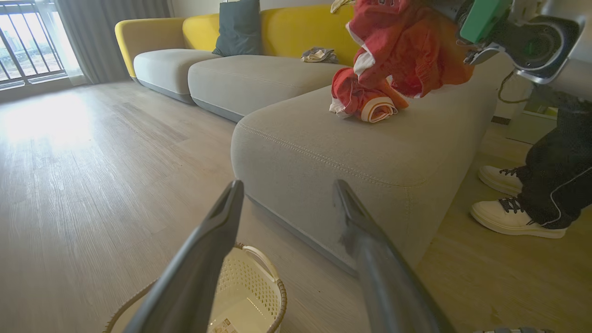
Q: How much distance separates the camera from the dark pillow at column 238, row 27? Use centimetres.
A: It's about 166.0 centimetres away.
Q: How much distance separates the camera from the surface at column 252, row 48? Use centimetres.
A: It's about 166.3 centimetres away.
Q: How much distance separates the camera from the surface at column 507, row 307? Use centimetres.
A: It's about 51.9 centimetres away.
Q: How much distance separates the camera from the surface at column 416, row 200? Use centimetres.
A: It's about 40.2 centimetres away.
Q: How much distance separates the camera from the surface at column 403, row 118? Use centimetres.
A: It's about 55.2 centimetres away.
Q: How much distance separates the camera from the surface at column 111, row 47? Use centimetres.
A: It's about 271.0 centimetres away.
